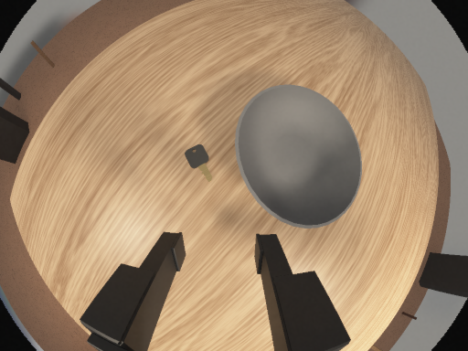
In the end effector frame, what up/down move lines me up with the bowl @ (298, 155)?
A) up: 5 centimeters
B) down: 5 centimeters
A) up: 5 centimeters
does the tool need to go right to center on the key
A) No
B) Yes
A) No
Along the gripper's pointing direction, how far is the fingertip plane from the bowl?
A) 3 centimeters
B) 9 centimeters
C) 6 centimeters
B) 9 centimeters
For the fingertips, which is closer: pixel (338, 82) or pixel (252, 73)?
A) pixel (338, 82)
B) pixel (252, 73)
B) pixel (252, 73)
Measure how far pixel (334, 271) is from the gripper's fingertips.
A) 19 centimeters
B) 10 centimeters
A) 19 centimeters
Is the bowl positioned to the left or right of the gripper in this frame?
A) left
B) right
B) right
